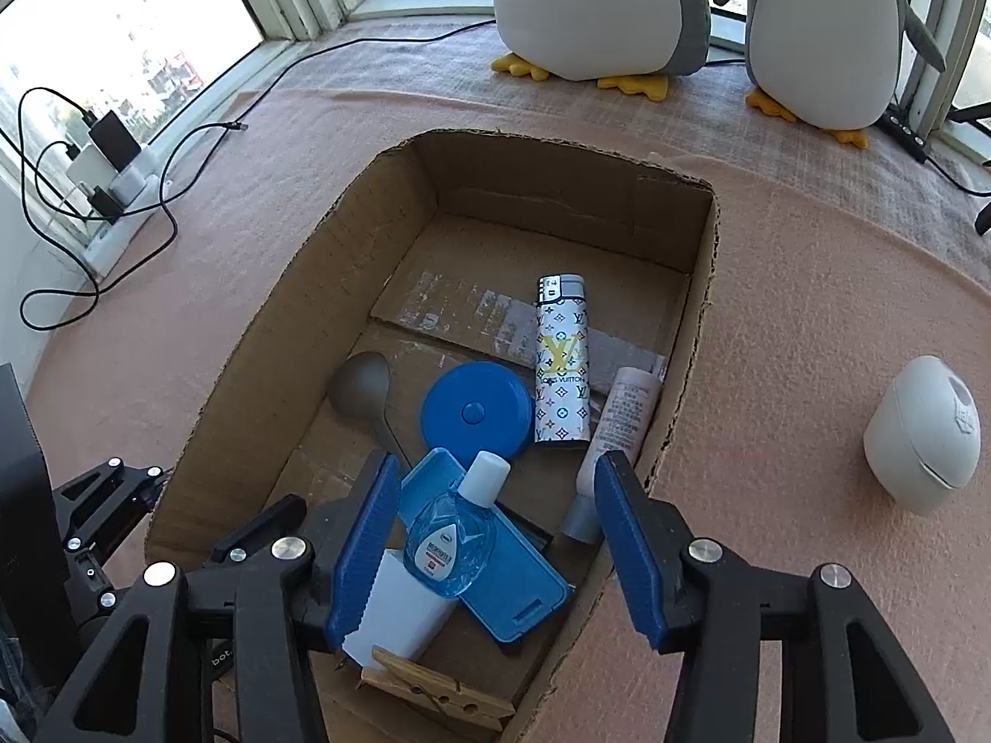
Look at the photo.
Prompt: The blue folding stand near (517, 577) to the patterned lighter near (561, 384), how far? Give it in centimetres.
Response: 8.0

Prompt: Depth of the white tube near (624, 421) from the viewer? Give it in centimetres.
Response: 17.1

Prompt: the patterned lighter near (561, 384), width
Give it in centimetres.
Response: 2.2

Prompt: Let me know the depth of the small blue liquid bottle near (450, 540). Give it in centimetres.
Response: 14.9

Prompt: Estimate the camera's range to the open cardboard box near (256, 347). Give it in centimetres.
Response: 18.7

